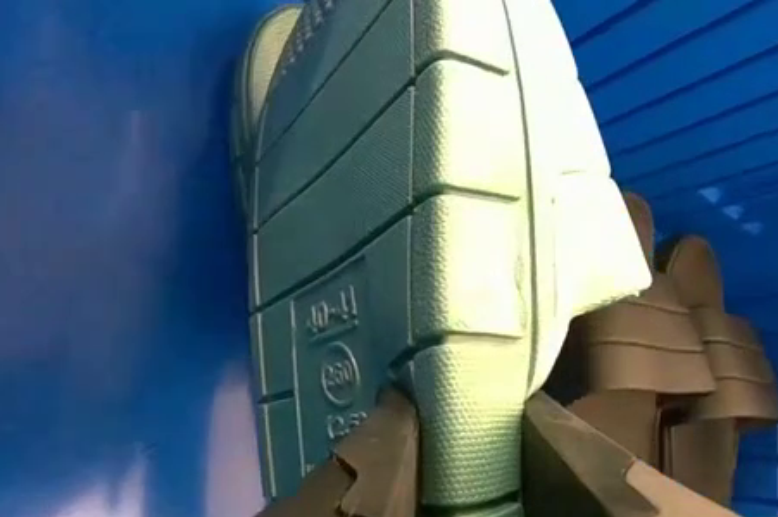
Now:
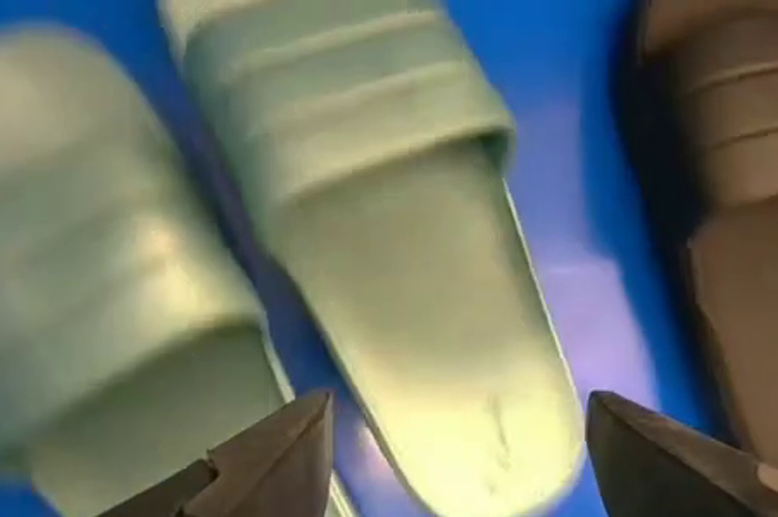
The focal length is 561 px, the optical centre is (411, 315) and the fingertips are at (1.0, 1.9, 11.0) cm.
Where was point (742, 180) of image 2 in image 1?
[621, 370]
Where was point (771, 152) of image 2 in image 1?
[635, 359]
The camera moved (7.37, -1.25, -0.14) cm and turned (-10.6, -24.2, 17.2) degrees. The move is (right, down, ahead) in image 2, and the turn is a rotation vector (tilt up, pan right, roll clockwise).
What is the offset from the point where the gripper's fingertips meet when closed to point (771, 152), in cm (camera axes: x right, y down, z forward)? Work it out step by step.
Same point in image 1: (635, 359)
Lens distortion: small
With the camera's turn undone = (635, 359) rotated by (10.6, 24.2, -17.2) degrees = (982, 114)
Shift in x = 982 - 771 = 211 px
Pixels from centre = 982 - 411 = 571 px
Depth = (focal length · move right - pixels from centre · move ahead) / shift = (561 · 7.37 - 571 · (-0.14)) / 211 = (4134.57 - (-79.94)) / 211 = 4214.51 / 211 = 20.0 cm
Right of the camera ≈ 13.0 cm
Down from the camera ≈ -5.9 cm
Offset = (right, down, depth) - fingertips = (13.0, -5.9, 20.0) - (1.0, 1.9, 11.0) = (12.0, -7.8, 9.0) cm
Is that point where the fingertips would close? no
